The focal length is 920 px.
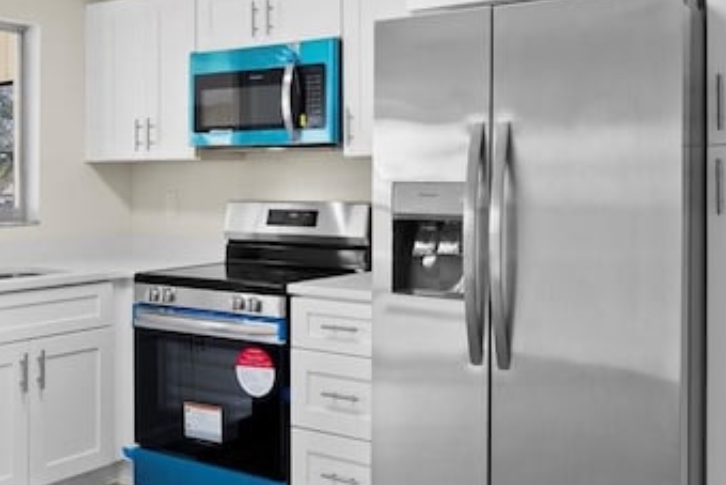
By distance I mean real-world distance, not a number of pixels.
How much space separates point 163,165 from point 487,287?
240cm

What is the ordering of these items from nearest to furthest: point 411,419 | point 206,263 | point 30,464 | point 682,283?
point 682,283 < point 411,419 < point 30,464 < point 206,263

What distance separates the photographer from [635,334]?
8.28 feet

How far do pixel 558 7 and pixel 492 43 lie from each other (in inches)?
8.4

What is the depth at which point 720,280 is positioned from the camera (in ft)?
8.51

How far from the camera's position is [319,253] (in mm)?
3978

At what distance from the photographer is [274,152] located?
4.21m

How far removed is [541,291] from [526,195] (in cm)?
27

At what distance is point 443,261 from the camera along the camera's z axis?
291cm

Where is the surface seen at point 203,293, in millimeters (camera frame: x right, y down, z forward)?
(-619, 198, 3572)

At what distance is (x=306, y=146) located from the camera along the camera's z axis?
12.2 feet

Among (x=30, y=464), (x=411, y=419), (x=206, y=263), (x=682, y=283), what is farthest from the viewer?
(x=206, y=263)

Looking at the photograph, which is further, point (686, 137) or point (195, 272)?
point (195, 272)

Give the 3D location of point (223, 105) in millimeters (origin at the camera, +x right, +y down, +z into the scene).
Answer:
(-604, -589, 3923)

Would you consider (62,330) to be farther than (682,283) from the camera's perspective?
Yes

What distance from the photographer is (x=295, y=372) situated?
337cm

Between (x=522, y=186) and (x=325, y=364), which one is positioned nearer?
(x=522, y=186)

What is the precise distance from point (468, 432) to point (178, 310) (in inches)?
54.1

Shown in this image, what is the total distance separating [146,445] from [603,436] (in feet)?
6.50

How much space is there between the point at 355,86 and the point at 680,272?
1.59 meters

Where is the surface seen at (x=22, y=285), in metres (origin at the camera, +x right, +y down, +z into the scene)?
(-1.29, 0.16, 3.43)

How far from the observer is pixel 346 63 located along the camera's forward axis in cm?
363

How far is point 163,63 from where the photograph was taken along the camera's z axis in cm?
415
